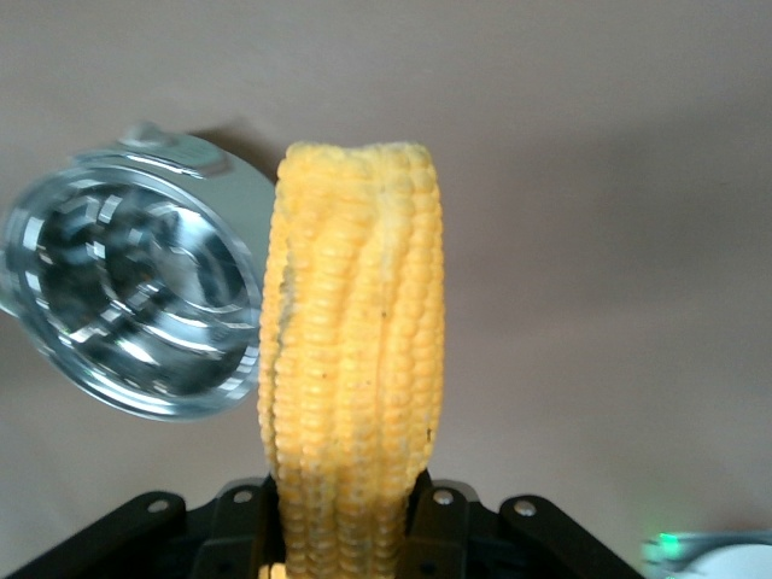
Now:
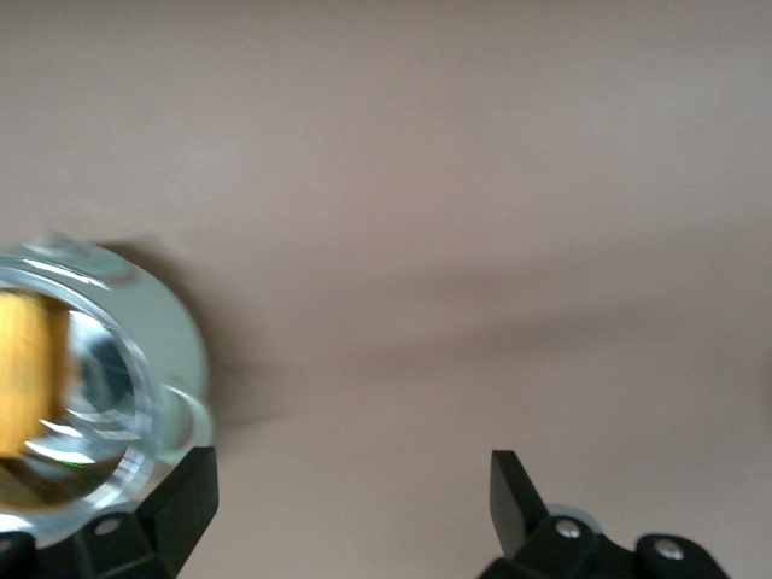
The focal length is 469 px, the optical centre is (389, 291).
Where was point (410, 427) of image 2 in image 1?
[532, 312]
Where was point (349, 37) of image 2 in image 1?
out of view
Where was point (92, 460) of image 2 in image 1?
[221, 351]
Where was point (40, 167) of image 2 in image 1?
[119, 51]
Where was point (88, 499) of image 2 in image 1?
[222, 387]
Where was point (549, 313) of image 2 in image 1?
[713, 172]
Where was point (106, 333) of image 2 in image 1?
[210, 226]
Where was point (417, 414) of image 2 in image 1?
[540, 298]
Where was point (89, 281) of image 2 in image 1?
[185, 172]
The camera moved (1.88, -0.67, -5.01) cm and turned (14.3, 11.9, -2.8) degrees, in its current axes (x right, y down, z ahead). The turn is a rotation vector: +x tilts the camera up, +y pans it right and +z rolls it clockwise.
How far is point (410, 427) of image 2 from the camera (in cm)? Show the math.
Same point in image 1: (532, 312)
Lens distortion: small
Corrected for the turn = (532, 312) rotated by (-14.3, -11.9, 2.8) degrees = (430, 435)
Disparity in x = 430 - 410 = 20 px
Pixels from centre = 430 - 389 = 41 px
Depth = (focal length · move right - pixels from centre · move ahead) / disparity = (469 · 1.88 - 41 · (-5.01)) / 20 = (881.72 - (-205.41)) / 20 = 1087.13 / 20 = 54.4 cm
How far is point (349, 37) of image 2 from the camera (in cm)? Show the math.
Same point in image 1: out of view, so can't triangulate
Estimated depth ≈ 46.9 cm
